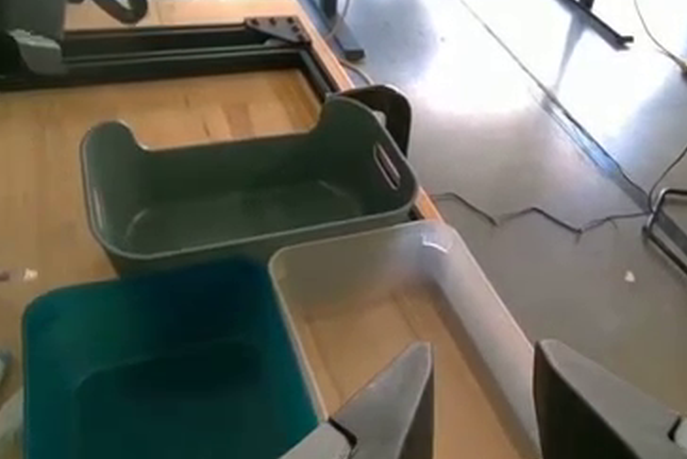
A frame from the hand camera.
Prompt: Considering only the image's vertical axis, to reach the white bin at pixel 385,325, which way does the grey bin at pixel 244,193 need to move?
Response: down

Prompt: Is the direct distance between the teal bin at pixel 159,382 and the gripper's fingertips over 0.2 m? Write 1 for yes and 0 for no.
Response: 1

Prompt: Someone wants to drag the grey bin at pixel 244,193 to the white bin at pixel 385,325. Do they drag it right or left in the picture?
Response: right

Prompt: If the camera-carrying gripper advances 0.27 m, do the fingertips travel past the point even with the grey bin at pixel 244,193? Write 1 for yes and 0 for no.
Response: 0

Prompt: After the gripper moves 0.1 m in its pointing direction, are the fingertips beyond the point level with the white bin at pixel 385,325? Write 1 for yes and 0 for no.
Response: 0

